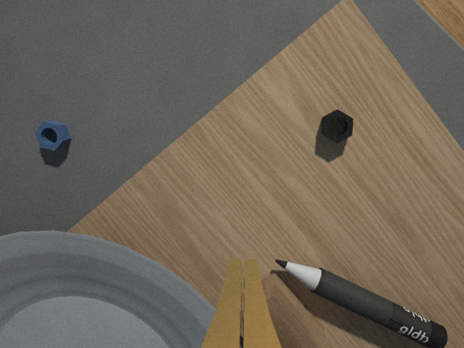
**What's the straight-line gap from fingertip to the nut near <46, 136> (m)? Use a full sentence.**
Measured from the fingertips, the nut near <46, 136> is 0.163 m away.

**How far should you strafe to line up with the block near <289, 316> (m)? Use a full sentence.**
Taken left-right from the claw, the block near <289, 316> is located 0.025 m to the right.

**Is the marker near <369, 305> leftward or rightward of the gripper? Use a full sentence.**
To bring the tool in line with the marker near <369, 305>, nudge it right.

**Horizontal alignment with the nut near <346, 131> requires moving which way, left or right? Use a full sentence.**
To grasp the nut near <346, 131>, the jaws have to slide right.

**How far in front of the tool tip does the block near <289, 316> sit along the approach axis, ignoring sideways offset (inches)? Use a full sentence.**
Along the gripper's pointing direction, the block near <289, 316> lies ahead of the fingertips by 2.0 in.

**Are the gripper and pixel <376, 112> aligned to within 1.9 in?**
no

